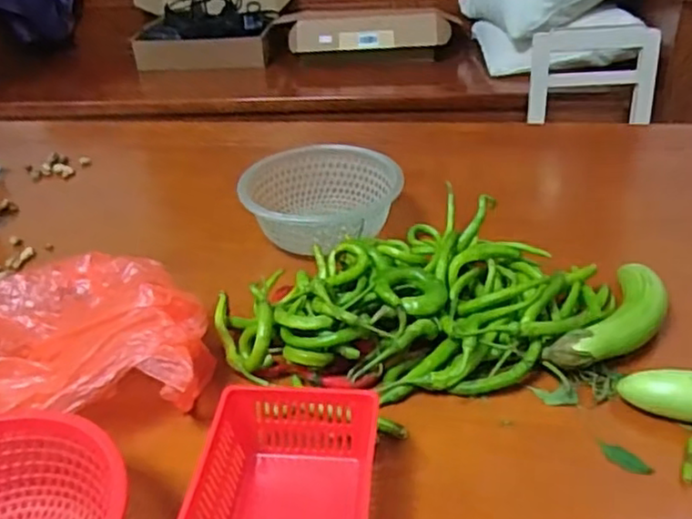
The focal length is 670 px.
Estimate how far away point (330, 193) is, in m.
0.724
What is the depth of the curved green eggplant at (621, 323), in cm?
58.0
